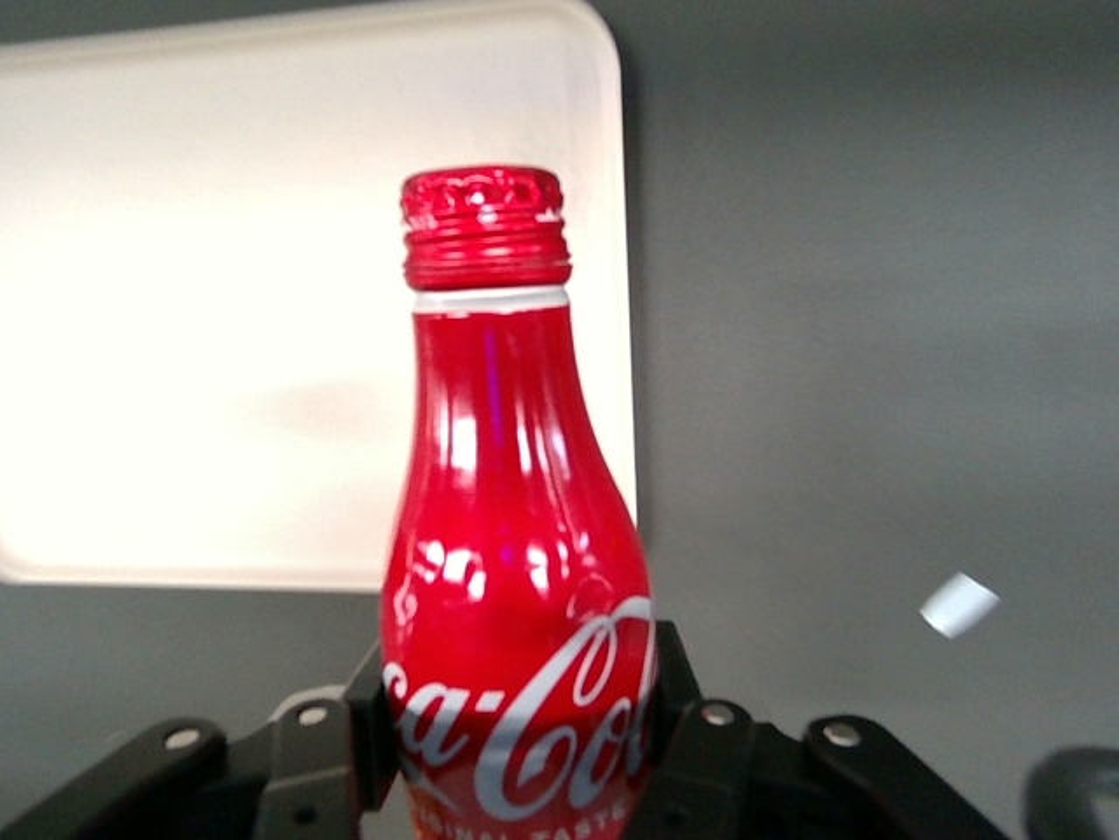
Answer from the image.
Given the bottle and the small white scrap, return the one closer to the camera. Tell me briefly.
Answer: The bottle is closer.
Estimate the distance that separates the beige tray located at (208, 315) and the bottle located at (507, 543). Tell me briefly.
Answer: Roughly 291 mm.
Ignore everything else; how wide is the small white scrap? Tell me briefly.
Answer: roughly 30 mm
